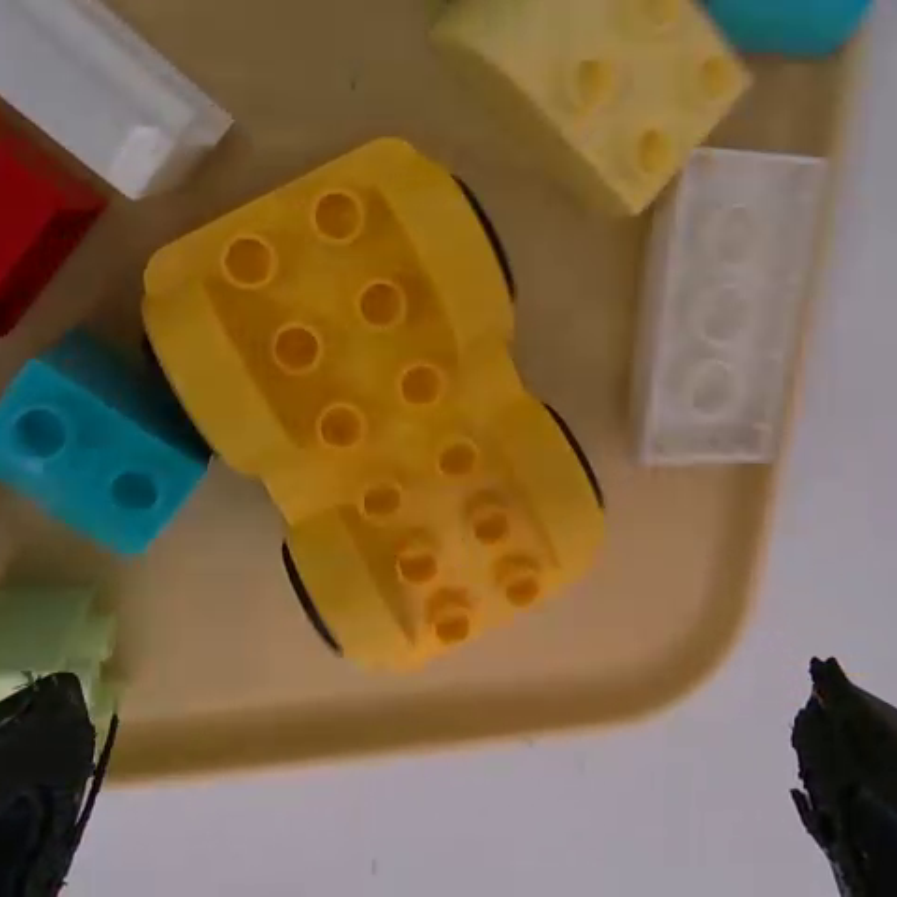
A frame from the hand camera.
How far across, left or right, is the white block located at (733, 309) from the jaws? Maybe 61 mm right.
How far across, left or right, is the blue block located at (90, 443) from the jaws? Maybe 56 mm left.
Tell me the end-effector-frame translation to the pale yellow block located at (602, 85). You'd move 27 mm right, 75 mm up and 70 mm forward.
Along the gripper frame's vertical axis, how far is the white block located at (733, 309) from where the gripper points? A correction of 33 mm up.
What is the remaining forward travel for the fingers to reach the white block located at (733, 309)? 82 mm more.
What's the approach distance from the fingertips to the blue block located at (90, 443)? About 35 mm along the axis.
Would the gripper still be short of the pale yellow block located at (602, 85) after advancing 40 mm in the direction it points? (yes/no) Yes
